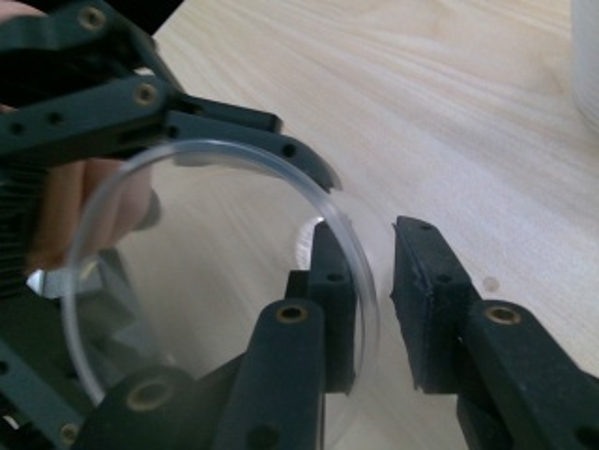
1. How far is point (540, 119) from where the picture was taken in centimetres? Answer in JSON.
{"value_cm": 17.2}
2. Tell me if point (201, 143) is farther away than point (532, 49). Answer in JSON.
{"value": false}
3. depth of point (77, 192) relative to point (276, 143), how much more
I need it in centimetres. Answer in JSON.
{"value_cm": 6.5}
